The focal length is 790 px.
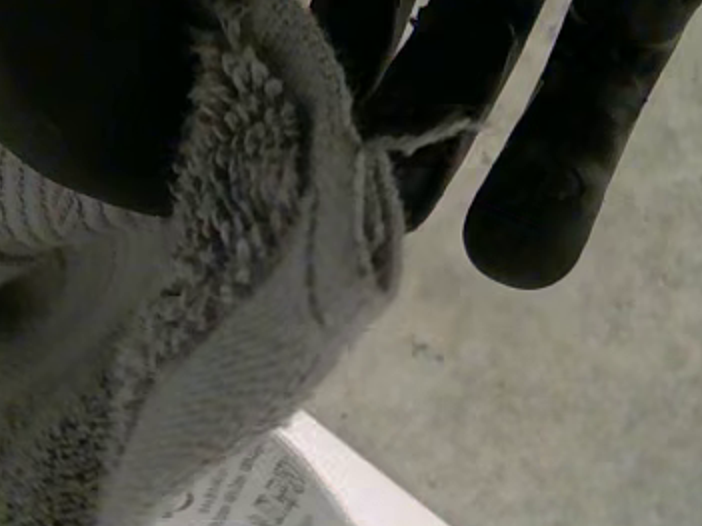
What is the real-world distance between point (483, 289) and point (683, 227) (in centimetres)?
15.8

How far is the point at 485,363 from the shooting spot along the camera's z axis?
2.186 ft

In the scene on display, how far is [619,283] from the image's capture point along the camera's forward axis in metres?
0.645

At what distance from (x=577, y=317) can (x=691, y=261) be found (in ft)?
0.310

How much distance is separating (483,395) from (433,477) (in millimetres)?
85

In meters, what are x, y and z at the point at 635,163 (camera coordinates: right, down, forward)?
(0.218, -0.077, 0.632)

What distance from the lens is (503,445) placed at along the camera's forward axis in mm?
672

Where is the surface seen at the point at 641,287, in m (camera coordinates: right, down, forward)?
(0.227, 0.019, 0.643)

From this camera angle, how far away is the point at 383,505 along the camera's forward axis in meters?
0.627

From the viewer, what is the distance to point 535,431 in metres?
0.667

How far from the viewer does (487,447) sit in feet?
2.211

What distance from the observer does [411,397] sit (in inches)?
26.71

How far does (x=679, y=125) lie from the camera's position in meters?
0.626

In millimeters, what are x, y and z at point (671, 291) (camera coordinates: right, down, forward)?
(249, 22, 640)

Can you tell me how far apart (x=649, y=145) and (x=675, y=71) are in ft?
0.187

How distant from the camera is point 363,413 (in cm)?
68.6
